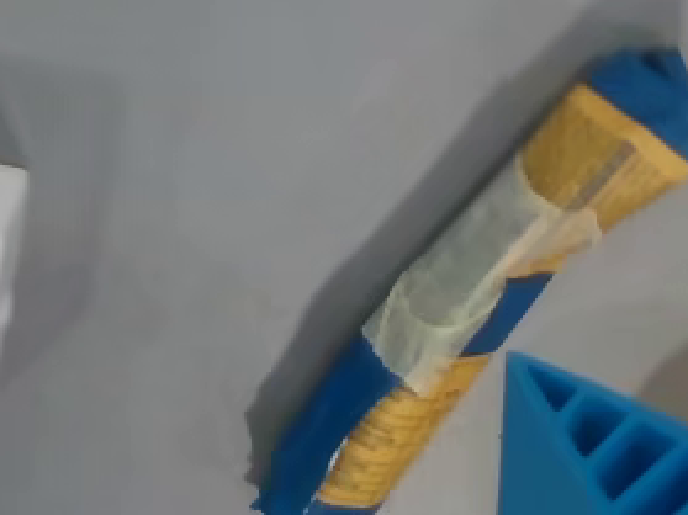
**Find the depth of point (395, 38). In cm, please. Just the number.**
36.5

**Range to point (622, 20) (cm)? Just the number.**
36.9

**How far away does point (45, 163) sit from the point where this was shot (cm)? Just the number.**
36.7

